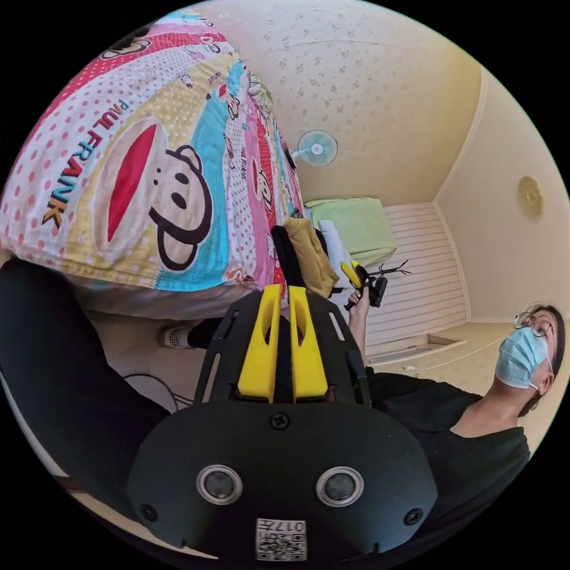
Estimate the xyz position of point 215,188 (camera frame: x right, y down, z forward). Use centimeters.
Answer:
(-13.2, -18.8, 25.5)

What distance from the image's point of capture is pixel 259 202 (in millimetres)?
477

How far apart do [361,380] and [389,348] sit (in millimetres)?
2871

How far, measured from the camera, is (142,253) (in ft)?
0.45

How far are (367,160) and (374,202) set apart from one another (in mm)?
774

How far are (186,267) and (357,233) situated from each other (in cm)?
241.1

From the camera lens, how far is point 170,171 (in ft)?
0.51

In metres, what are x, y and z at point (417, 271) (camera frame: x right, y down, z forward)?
(2.161, -0.350, 2.306)

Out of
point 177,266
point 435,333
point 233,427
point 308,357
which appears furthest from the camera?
point 435,333

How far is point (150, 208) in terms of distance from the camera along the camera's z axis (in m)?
0.13

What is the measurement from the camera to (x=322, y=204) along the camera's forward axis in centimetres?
227.4

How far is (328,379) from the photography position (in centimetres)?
6.6

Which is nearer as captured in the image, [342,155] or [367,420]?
[367,420]

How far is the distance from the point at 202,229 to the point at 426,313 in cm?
316.3

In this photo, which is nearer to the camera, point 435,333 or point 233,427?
point 233,427

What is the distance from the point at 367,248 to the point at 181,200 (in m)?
2.39

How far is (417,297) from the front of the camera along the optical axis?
2.28 meters

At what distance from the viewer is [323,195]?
2.21 m

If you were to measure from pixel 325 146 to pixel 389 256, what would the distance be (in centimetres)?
185.0

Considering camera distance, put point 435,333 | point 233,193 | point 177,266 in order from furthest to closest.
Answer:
point 435,333, point 233,193, point 177,266

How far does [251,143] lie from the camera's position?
493mm

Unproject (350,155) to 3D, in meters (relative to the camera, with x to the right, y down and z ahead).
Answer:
(0.745, -1.621, 1.516)
